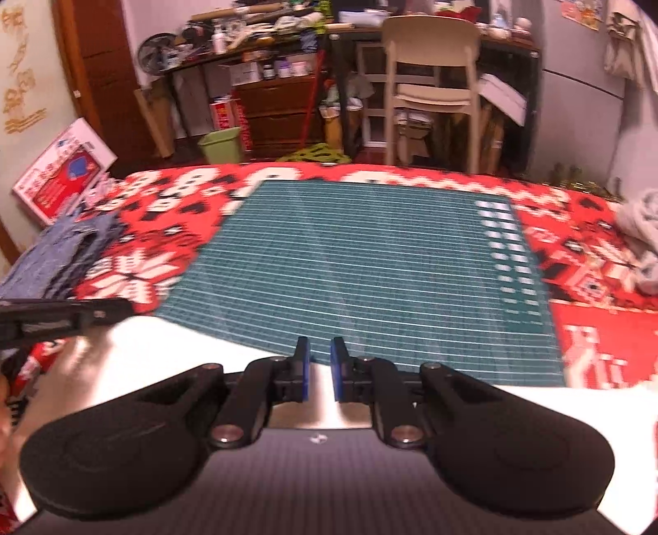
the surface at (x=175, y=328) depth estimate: 19.2 cm
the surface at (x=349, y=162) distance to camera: 142.7 cm
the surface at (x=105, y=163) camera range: 125.2 cm
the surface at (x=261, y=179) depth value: 38.1 cm
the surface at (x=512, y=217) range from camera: 26.4 cm
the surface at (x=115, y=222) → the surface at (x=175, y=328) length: 22.0 cm
